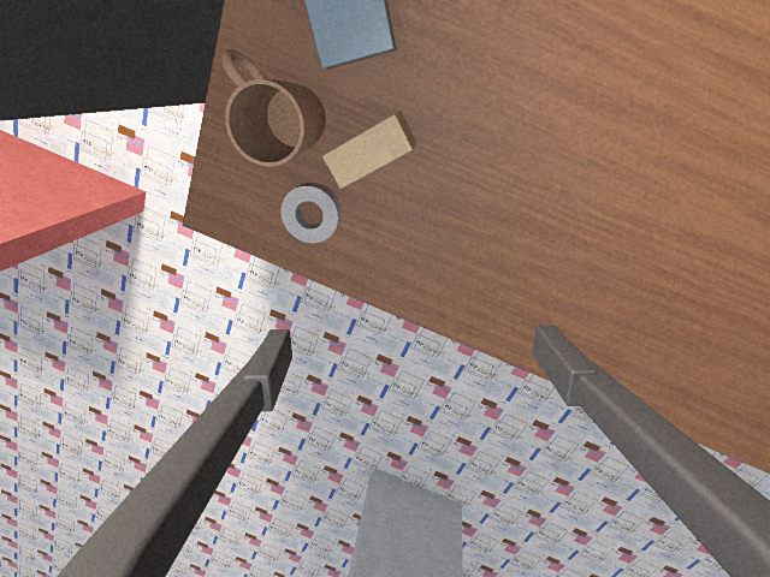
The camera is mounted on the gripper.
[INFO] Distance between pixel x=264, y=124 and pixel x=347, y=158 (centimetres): 10.4
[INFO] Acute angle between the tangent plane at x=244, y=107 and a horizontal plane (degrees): 89
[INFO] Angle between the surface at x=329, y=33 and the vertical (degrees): 90
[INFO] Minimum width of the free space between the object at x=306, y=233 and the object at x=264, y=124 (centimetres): 3.5
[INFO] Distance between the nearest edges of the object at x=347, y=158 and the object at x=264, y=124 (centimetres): 1.5
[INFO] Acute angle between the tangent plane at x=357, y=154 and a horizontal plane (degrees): 0
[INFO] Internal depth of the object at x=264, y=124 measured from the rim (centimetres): 8.0
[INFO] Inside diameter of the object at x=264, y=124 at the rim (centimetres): 6.5
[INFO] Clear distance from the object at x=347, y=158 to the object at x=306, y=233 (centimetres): 2.7
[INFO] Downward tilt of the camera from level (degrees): 64
